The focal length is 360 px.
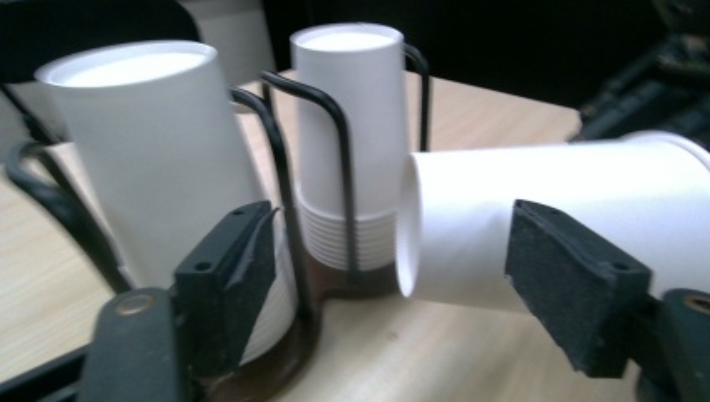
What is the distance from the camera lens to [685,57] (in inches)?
6.38

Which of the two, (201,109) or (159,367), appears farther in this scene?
(201,109)

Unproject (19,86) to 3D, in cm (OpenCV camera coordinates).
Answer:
(-106.9, -36.6, 114.9)

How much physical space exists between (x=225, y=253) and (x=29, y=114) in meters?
1.140

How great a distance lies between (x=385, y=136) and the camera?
0.189 meters

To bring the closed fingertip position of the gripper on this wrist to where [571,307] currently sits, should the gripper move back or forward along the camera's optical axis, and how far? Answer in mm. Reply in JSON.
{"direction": "back", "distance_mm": 43}

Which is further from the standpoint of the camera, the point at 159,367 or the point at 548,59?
the point at 548,59

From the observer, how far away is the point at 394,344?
203 mm

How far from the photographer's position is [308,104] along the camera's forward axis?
18.3cm

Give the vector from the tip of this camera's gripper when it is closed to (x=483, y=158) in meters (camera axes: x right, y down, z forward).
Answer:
(0.034, -0.022, 0.009)

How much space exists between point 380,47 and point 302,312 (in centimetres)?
14.4

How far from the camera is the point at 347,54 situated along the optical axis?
0.529 ft

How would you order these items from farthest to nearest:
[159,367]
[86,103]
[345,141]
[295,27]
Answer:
[295,27]
[345,141]
[86,103]
[159,367]

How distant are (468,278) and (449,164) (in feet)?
0.122

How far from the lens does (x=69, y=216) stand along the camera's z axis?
10.6cm

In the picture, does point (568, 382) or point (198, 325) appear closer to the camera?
point (198, 325)

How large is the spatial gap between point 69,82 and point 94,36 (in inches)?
35.86

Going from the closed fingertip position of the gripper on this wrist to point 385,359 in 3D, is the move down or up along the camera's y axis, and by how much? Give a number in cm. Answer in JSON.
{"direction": "down", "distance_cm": 7.8}

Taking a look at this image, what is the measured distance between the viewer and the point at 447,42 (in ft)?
3.850

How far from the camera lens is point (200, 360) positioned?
0.069 meters

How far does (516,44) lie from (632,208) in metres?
1.087

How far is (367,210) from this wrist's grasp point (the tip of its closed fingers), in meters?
0.092

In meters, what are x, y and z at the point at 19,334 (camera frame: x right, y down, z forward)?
(-0.202, 0.080, 0.217)

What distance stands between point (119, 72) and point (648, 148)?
0.593 feet

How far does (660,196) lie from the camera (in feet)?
0.363

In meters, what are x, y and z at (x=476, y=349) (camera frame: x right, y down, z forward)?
(0.066, 0.081, 0.199)

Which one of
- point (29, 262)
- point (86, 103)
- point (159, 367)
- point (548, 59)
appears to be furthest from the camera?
point (548, 59)
